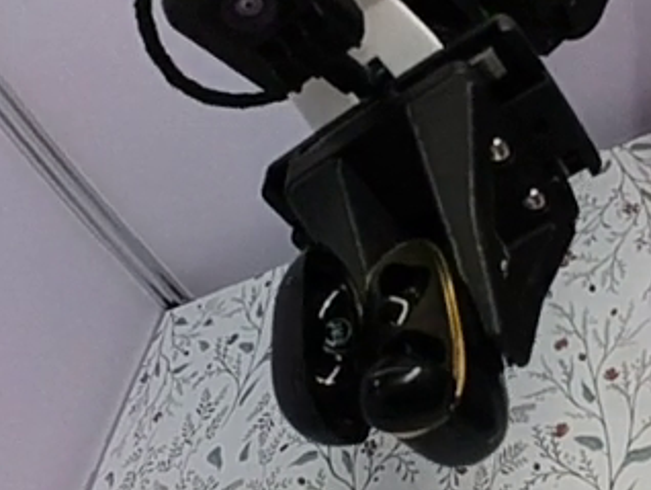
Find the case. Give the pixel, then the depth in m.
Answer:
[383,365], 0.130 m

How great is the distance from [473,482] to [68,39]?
667 mm

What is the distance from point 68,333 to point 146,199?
0.673ft

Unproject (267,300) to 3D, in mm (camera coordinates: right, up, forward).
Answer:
(-70, -65, 829)

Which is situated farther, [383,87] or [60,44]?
[60,44]

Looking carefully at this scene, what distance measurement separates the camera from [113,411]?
867 millimetres

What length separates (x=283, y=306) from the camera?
0.517 feet

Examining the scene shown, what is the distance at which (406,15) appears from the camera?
21.0 cm

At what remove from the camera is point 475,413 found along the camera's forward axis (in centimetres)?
13.9

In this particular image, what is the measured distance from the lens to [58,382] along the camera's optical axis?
810 mm

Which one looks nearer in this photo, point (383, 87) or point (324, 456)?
point (383, 87)

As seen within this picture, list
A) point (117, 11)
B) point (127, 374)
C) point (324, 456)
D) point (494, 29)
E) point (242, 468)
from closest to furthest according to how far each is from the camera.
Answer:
point (494, 29) → point (324, 456) → point (242, 468) → point (117, 11) → point (127, 374)

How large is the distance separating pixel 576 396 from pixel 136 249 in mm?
680

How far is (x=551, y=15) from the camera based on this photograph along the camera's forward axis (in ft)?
0.915

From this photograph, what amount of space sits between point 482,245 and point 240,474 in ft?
1.706

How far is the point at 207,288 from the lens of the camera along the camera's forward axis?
1016 mm

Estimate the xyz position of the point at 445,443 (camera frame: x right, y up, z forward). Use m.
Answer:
(0.024, -0.041, 0.137)

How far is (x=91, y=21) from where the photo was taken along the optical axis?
0.764m
